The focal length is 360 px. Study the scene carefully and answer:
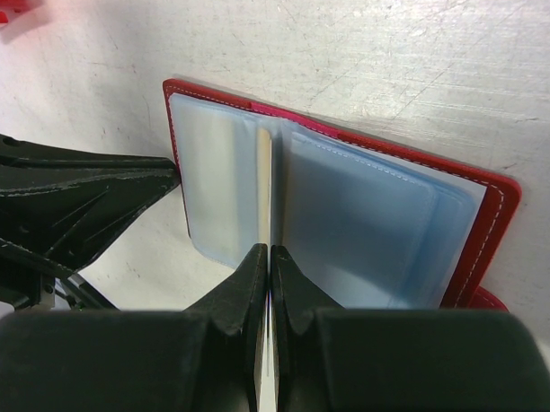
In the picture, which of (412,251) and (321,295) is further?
(412,251)

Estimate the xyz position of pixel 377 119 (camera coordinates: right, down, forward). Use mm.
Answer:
(34, -29, 118)

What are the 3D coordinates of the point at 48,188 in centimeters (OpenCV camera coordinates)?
(-10.8, -0.8, 16.7)

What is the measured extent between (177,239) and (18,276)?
97mm

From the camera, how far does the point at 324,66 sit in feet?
0.40

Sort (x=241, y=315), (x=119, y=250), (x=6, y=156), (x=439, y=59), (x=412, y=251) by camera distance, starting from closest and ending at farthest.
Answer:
(x=241, y=315)
(x=439, y=59)
(x=412, y=251)
(x=6, y=156)
(x=119, y=250)

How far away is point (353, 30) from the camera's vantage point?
11.0 cm

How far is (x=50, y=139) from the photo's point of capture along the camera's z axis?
1.113 ft

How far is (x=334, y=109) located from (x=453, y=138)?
0.04 metres

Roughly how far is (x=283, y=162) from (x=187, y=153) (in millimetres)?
61

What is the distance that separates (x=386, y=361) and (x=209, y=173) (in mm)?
160

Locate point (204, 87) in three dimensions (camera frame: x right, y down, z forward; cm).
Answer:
(-3.3, -5.5, 16.5)

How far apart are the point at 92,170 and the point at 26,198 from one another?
3.2 centimetres

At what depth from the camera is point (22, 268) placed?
0.19m

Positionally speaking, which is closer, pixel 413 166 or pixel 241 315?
pixel 241 315

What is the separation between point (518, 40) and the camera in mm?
85

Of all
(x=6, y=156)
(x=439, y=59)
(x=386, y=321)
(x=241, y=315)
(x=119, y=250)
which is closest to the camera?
(x=386, y=321)

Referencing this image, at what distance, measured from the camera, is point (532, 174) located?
3.76 inches

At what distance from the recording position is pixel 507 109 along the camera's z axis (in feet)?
0.30

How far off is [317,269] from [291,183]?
4.2 cm

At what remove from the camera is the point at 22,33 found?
272mm

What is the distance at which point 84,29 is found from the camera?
212mm

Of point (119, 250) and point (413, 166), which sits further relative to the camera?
point (119, 250)
